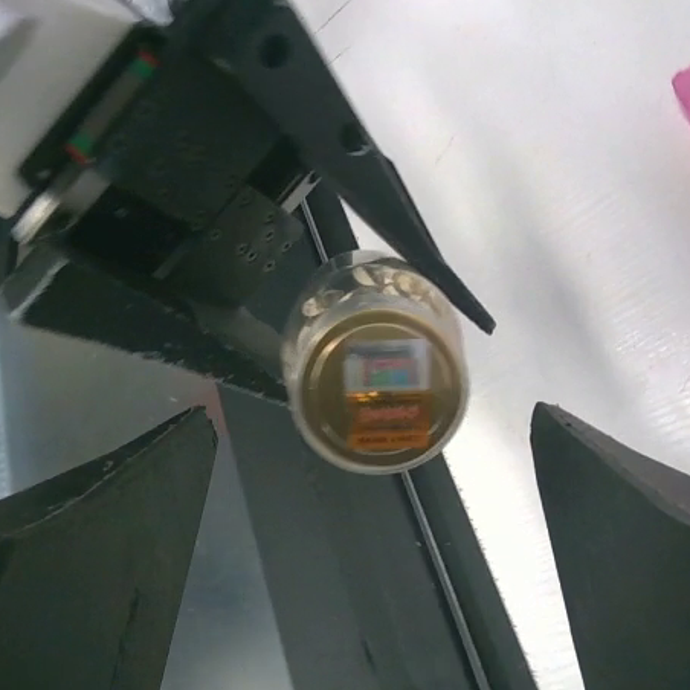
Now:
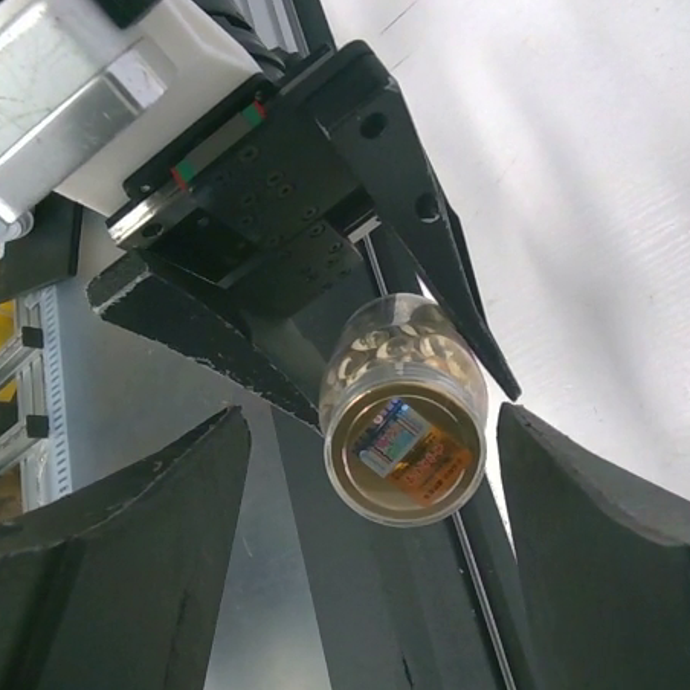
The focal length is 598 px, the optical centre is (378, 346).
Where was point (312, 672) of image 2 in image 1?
[270, 668]
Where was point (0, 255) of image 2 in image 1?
out of view
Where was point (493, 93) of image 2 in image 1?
[430, 78]
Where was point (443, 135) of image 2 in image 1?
[383, 120]
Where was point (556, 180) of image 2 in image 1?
[493, 154]
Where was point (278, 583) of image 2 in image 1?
[232, 580]
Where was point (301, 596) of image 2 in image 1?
[257, 589]
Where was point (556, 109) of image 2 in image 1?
[490, 87]
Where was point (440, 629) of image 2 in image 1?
[400, 606]
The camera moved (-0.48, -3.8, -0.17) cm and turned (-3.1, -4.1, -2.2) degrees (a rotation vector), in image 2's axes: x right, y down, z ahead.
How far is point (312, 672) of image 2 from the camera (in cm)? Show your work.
Match in image 1: (270, 668)
Lens distortion: small
With the camera's turn undone = (270, 668) rotated by (3.1, 4.1, 2.2) degrees = (305, 621)
Shift in y = 621 - 672 = -51 px
Pixels from centre = 621 - 346 = 275 px
Depth = (focal length * move down - pixels from centre * move ahead) / shift = (598 * (-3.8) - 275 * (-0.17)) / (-51) = (-2272.4 - (-46.75)) / (-51) = -2225.65 / (-51) = 43.6 cm
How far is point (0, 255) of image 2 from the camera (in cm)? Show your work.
Match in image 1: out of view, so can't triangulate
Depth by eye ~ 83.8 cm
